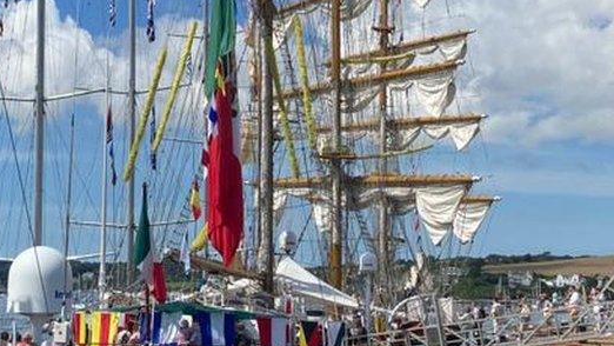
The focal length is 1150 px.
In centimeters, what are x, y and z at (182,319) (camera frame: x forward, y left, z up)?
(2054, 223, -263)

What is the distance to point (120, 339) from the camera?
21166 mm

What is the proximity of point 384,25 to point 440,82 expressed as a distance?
4.66 meters

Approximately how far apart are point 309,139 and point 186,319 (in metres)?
18.4

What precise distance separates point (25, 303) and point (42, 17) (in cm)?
1235

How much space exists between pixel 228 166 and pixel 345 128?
110 ft

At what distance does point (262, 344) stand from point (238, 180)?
10.1 feet

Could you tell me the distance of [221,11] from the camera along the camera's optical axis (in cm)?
2245

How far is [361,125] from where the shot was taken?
60.5m

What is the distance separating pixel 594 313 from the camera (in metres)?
22.7

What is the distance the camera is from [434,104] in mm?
64169

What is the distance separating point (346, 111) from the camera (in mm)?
56768

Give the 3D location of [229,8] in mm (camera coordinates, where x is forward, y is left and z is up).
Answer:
(22478, 1511, 3217)

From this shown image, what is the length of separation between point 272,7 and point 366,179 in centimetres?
2503

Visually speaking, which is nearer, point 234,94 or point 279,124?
point 234,94

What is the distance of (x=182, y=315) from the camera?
2068cm

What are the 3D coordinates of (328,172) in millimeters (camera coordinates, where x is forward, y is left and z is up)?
(44166, -829, 23)

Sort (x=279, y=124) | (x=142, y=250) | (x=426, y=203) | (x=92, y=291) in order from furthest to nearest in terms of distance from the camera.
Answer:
(x=426, y=203)
(x=279, y=124)
(x=92, y=291)
(x=142, y=250)

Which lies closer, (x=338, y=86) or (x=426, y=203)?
(x=338, y=86)

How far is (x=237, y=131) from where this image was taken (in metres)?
21.8

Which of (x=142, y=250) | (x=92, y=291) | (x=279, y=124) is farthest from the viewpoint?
(x=279, y=124)

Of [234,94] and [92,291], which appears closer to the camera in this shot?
[234,94]

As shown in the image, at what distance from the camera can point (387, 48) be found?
6393cm
